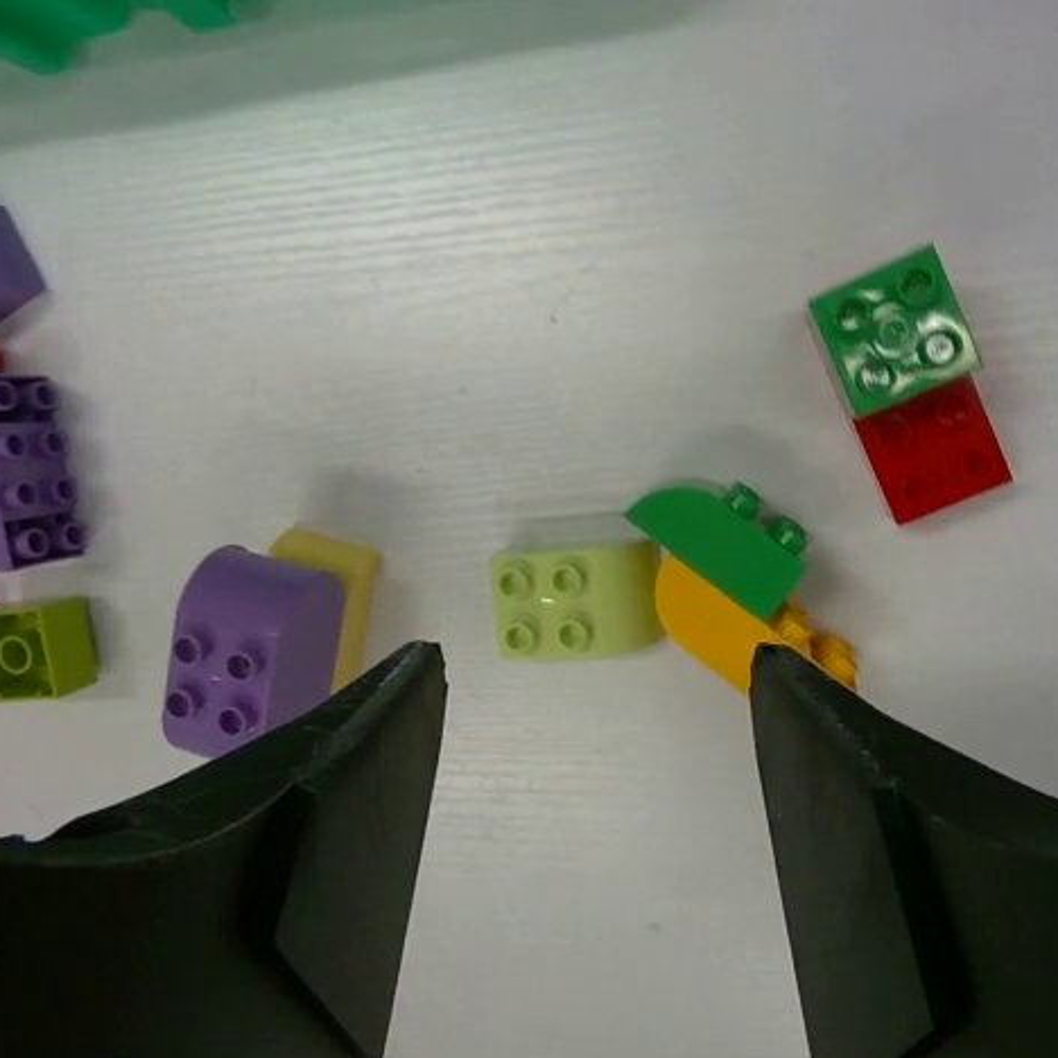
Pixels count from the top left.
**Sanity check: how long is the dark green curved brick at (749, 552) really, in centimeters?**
Approximately 4.2 centimeters.

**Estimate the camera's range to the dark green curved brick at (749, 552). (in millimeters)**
It's roughly 232 millimeters from the lens.

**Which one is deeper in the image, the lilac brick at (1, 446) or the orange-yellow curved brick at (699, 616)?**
That would be the lilac brick.

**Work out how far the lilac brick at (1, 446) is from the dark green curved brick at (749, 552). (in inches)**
I get 9.2 inches.

